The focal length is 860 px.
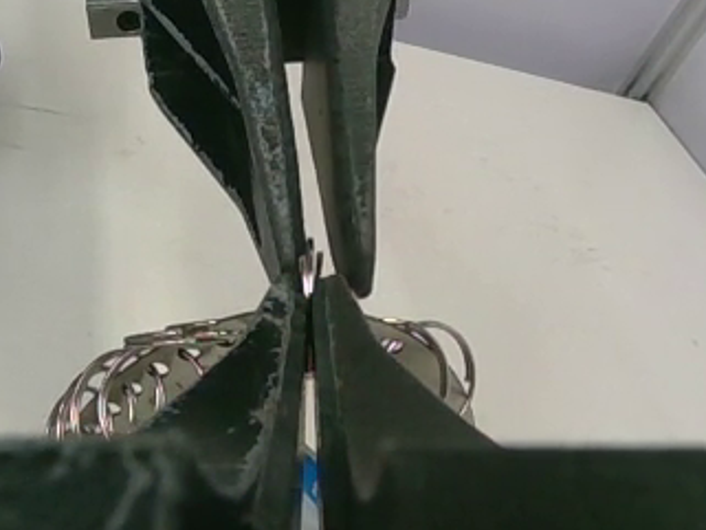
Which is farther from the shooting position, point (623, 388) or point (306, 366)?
point (623, 388)

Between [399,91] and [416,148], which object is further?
[399,91]

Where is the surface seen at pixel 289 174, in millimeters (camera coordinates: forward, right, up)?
(152, -11, 16)

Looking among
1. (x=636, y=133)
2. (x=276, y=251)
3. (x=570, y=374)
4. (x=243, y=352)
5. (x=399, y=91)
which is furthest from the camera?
(x=636, y=133)

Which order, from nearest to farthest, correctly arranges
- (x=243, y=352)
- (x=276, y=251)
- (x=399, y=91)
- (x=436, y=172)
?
(x=243, y=352)
(x=276, y=251)
(x=436, y=172)
(x=399, y=91)

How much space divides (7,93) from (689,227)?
1.878 ft

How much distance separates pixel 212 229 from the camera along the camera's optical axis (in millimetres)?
510

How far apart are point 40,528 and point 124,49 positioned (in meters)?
0.62

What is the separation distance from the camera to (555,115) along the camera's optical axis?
82.2 cm

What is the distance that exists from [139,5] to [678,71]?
0.86m

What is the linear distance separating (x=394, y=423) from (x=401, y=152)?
583 millimetres

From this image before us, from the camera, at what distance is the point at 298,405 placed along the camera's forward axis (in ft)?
0.32

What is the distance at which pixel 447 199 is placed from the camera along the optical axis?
2.094ft

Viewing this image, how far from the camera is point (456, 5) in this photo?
85.3 cm

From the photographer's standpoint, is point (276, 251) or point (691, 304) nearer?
point (276, 251)

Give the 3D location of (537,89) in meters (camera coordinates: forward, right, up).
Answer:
(0.848, 0.184, 0.176)

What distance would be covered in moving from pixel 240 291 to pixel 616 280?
31.0 cm

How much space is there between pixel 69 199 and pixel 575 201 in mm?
418

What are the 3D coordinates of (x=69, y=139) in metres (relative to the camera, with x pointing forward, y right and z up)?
(0.514, -0.174, 0.077)

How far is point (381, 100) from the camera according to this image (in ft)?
0.54

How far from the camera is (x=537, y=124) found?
2.593 feet

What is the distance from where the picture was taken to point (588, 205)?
0.72 m

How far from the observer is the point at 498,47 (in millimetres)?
903
